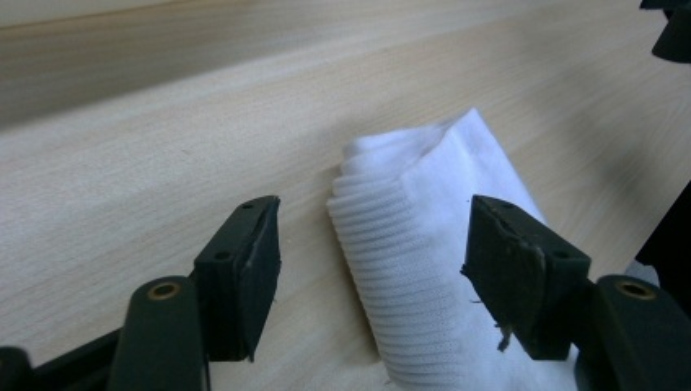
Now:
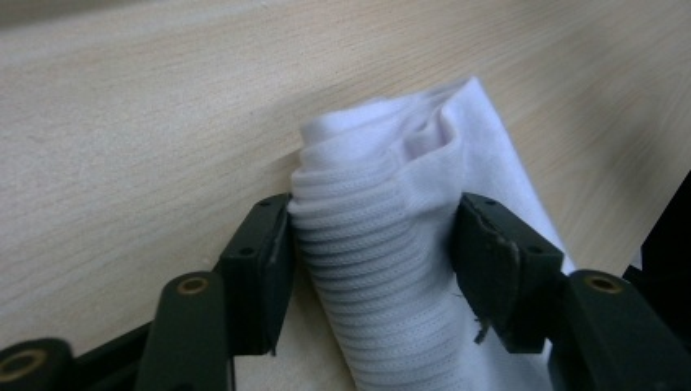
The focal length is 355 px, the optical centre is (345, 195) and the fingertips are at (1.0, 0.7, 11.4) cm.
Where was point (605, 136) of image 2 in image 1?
[597, 161]
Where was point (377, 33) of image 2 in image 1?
[406, 80]
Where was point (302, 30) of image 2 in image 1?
[352, 78]
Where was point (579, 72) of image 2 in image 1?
[572, 108]
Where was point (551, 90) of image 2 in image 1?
[547, 123]
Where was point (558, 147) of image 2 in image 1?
[555, 169]
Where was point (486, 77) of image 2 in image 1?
[491, 112]
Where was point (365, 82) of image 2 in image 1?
[398, 116]
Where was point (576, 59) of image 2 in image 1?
[568, 98]
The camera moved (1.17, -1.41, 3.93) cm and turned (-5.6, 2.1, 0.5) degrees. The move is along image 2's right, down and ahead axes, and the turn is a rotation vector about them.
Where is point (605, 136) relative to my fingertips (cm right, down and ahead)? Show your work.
Same point in image 1: (597, 161)
Lens distortion: small
Without the rotation = (597, 161) rotated by (5.6, -2.1, -0.5) degrees = (581, 125)
Disparity in x = 581 - 605 = -24 px
Pixels from centre = 581 - 345 = 236 px
Depth = (focal length * move right - pixels from centre * move ahead) / disparity = (355 * 1.17 - 236 * 3.93) / (-24) = (415.35 - 927.48) / (-24) = -512.13 / (-24) = 21.3 cm
Right of the camera ≈ 15.8 cm
Down from the camera ≈ -3.6 cm
Offset = (right, down, depth) - fingertips = (15.8, -3.6, 21.3) - (1.0, 0.7, 11.4) = (14.8, -4.3, 9.9) cm
Between the fingers? no
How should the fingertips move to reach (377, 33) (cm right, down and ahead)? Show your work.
Same point in image 1: (406, 80)
Lens distortion: small
Without the rotation = (406, 80) rotated by (5.6, -2.1, -0.5) degrees = (394, 41)
Disparity in x = 394 - 377 = 17 px
Pixels from centre = 394 - 345 = 49 px
Depth = (focal length * move right - pixels from centre * move ahead) / disparity = (355 * 1.17 - 49 * 3.93) / 17 = (415.35 - 192.57) / 17 = 222.78 / 17 = 13.1 cm
Right of the camera = (x - centre x) * depth / focal length = (377 - 345) * 13.1 / 355 = 1.2 cm
Down from the camera = (y - centre y) * depth / focal length = (33 - 195) * 13.1 / 355 = -6.0 cm
Offset = (right, down, depth) - fingertips = (1.2, -6.0, 13.1) - (1.0, 0.7, 11.4) = (0.2, -6.7, 1.7) cm
Between the fingers? no
